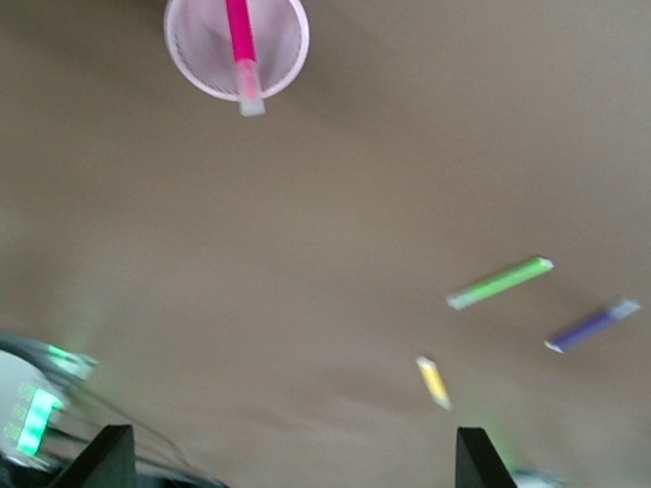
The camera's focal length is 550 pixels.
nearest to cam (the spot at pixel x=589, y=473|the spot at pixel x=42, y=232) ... spot at pixel x=42, y=232
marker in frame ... true
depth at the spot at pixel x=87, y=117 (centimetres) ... 47
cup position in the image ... x=194, y=37
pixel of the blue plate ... not in this picture
